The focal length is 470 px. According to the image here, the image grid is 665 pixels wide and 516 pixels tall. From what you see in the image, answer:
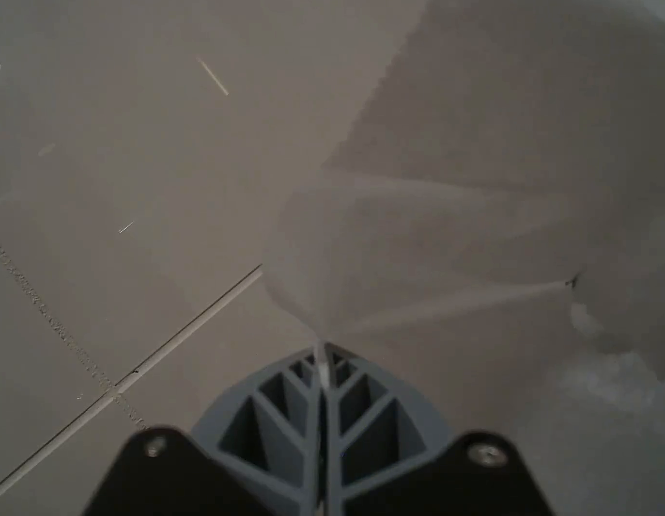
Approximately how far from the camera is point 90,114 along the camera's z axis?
0.203 metres

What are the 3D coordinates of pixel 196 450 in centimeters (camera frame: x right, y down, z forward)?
(-2.3, 3.3, 8.0)

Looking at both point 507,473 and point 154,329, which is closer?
point 507,473

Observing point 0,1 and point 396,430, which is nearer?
point 396,430

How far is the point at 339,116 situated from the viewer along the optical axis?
24.4 centimetres

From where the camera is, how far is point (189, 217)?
0.215 m

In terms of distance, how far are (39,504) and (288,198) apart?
0.176 metres

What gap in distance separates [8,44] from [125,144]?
74 millimetres

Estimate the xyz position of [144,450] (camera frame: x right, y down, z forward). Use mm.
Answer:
(-33, 35, 81)

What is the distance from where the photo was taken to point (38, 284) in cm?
19.1

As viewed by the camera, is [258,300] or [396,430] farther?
[258,300]

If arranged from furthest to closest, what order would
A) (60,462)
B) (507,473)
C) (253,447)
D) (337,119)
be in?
(337,119)
(60,462)
(253,447)
(507,473)

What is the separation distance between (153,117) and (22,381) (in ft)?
0.427

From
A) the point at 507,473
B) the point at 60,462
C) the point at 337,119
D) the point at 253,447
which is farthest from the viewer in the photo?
the point at 337,119

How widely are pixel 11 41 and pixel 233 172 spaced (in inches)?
4.80

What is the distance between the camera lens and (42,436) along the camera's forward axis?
187 millimetres

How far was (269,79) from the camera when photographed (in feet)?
0.764

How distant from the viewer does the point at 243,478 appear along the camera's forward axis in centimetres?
7.9

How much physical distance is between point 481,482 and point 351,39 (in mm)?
237

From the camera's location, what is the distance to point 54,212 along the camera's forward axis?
0.641 feet

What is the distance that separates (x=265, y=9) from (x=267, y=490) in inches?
9.17

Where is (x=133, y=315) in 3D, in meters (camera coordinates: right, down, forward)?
(-0.087, 0.026, 0.203)

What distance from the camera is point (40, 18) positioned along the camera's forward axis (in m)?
0.198
